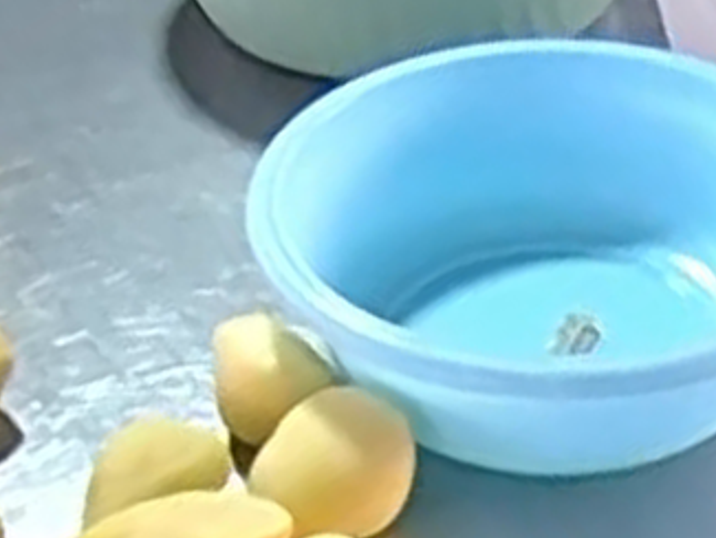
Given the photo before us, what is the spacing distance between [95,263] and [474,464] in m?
0.281

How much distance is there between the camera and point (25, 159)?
1.088 m

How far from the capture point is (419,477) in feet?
2.620

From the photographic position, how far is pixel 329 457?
76.4 centimetres

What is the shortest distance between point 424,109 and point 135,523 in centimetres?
28.6

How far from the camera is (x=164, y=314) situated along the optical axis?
0.938 m

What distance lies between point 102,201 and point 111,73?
0.617 feet

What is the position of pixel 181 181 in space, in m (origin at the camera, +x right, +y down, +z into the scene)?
(-0.104, -0.051, 1.033)

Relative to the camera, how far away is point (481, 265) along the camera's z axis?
93.2 cm

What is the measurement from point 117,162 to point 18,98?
13.9cm

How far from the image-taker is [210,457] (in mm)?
780

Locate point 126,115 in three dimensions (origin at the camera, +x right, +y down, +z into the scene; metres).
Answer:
(-0.149, -0.099, 1.123)

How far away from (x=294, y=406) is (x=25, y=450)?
0.502 ft

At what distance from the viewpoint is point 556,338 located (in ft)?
2.960

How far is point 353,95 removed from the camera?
90.1 cm

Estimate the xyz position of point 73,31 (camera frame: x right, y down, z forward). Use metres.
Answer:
(-0.202, -0.168, 1.235)

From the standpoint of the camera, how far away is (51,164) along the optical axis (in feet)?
3.533
